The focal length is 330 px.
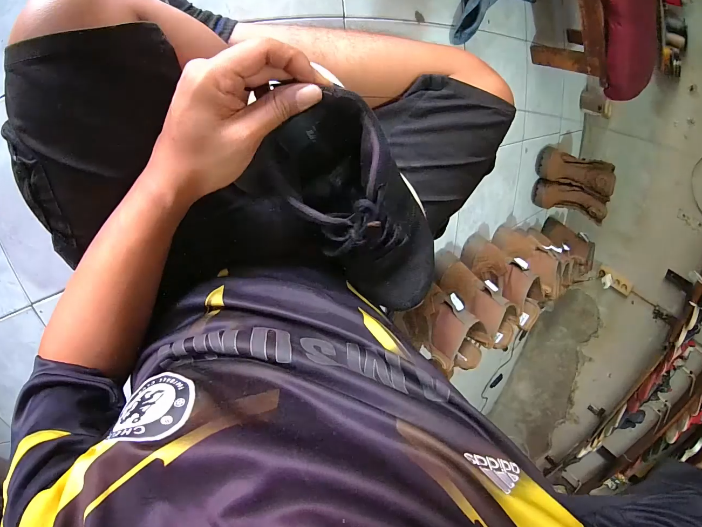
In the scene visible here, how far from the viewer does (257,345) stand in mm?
208

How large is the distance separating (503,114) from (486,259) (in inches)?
21.13

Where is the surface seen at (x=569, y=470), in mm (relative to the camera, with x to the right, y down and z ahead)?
(1736, 1648, 1807)

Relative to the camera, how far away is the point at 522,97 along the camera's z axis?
79.3 cm

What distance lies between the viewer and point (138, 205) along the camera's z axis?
7.63 inches

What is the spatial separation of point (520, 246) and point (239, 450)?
3.154 feet

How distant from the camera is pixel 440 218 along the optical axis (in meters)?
0.42

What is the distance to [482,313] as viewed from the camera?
2.315 feet

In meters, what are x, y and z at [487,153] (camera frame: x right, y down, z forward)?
(0.171, -0.134, 0.373)

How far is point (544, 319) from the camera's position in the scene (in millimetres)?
1771

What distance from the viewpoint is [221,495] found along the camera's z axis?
11.3 centimetres

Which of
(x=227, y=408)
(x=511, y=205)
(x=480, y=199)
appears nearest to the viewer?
(x=227, y=408)

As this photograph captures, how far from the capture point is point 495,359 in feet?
5.50

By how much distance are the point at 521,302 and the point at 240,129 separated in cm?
75.0

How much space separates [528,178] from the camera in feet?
3.20

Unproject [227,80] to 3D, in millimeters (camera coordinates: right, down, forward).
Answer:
(-72, -108, 165)

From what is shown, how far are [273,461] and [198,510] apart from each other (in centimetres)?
4.5

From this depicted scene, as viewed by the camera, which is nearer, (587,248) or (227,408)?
(227,408)

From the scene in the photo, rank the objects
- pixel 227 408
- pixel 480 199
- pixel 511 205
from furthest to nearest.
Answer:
pixel 511 205 > pixel 480 199 > pixel 227 408

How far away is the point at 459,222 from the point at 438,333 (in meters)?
0.32

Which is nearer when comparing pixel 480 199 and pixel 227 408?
pixel 227 408

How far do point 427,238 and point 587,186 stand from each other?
0.96m
